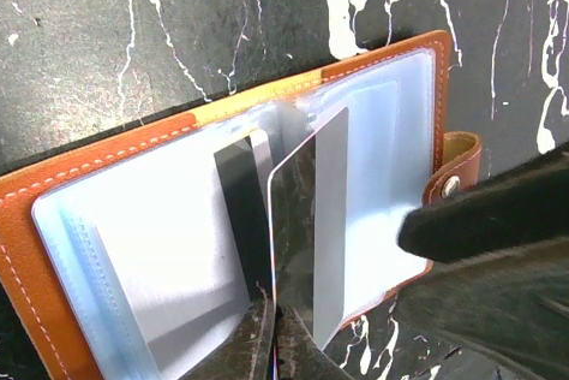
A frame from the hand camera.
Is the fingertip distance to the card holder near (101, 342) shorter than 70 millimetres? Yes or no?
Yes

